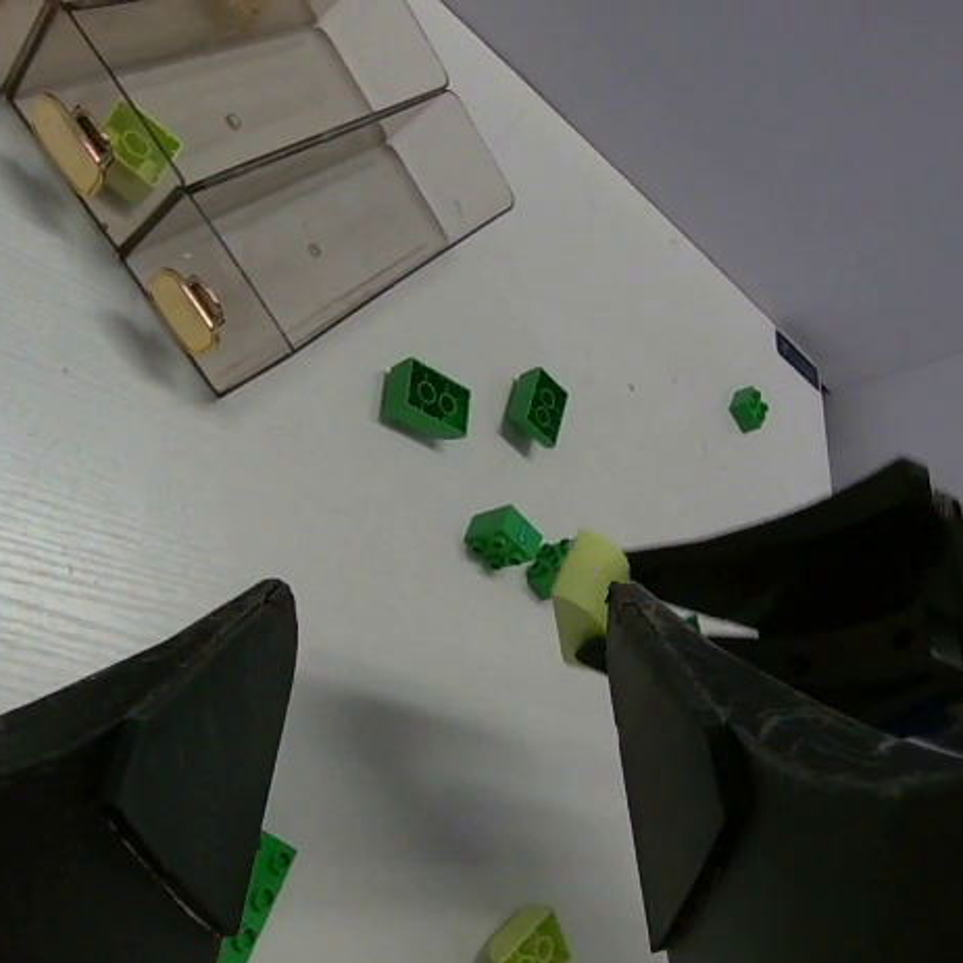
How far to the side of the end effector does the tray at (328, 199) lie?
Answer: Left by 8.5 centimeters
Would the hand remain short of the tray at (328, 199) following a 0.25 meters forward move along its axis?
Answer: Yes
